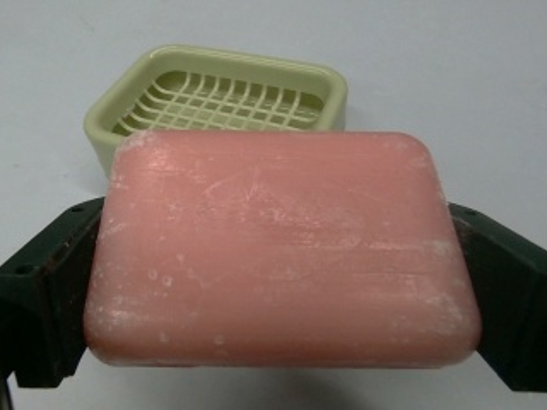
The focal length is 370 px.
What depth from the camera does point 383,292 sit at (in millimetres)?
67

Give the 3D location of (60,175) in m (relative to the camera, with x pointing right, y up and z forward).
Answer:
(-0.122, 0.017, 0.201)

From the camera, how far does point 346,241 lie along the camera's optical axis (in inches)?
2.81

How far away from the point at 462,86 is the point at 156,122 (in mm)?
178

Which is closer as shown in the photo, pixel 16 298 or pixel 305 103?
pixel 16 298

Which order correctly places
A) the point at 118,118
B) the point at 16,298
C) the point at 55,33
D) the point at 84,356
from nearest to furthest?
the point at 16,298
the point at 84,356
the point at 118,118
the point at 55,33

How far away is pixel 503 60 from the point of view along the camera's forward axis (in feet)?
0.786

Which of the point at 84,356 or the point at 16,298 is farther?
the point at 84,356

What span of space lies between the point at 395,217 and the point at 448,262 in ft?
0.040

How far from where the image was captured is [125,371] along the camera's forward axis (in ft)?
0.457

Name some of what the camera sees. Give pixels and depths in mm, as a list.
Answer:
- dish (217, 98): 214 mm

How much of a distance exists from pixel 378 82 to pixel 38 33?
283 mm

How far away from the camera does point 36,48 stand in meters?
0.285

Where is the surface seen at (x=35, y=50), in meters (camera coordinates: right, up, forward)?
(-0.195, 0.127, 0.284)

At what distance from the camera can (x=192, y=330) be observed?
0.061m

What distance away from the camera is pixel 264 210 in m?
0.073

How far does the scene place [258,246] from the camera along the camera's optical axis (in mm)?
69
